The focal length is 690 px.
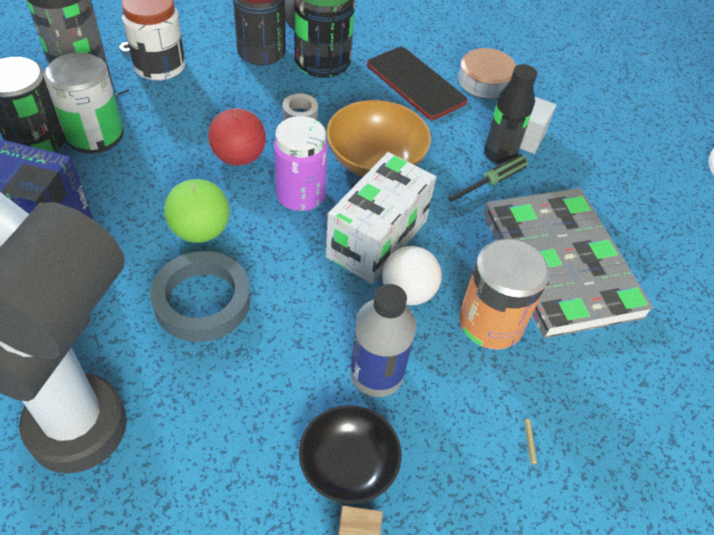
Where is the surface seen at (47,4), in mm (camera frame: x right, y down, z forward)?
(-378, -321, 847)

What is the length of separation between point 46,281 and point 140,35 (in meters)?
0.628

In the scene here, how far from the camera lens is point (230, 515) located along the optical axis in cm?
64.2

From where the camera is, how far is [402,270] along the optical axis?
754mm

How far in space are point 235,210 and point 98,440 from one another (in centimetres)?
33.6

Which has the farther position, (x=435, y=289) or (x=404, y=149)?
(x=404, y=149)

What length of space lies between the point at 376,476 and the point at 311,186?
0.353 meters

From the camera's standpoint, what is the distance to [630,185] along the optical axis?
3.103ft

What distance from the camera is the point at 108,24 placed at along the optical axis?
1.089 metres

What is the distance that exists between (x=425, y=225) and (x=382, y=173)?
0.102 meters

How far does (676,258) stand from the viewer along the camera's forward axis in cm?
87.1

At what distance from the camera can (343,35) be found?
0.989m

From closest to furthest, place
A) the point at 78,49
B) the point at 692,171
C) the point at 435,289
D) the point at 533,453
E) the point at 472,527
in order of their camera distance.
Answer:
the point at 472,527
the point at 533,453
the point at 435,289
the point at 78,49
the point at 692,171

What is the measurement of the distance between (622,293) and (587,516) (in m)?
0.266

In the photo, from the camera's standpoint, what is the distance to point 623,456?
704mm

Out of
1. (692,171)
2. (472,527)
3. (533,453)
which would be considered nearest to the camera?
(472,527)

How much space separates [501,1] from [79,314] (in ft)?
3.290

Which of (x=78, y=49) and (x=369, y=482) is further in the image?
(x=78, y=49)

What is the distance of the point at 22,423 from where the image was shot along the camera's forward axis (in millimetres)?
646

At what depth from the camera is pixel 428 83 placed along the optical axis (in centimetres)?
103.9

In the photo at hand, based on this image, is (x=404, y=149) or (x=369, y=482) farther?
(x=404, y=149)

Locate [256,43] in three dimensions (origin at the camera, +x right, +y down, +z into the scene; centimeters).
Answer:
(-14.7, -32.8, 101.3)

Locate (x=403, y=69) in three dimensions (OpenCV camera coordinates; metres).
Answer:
(0.071, -0.301, 1.054)
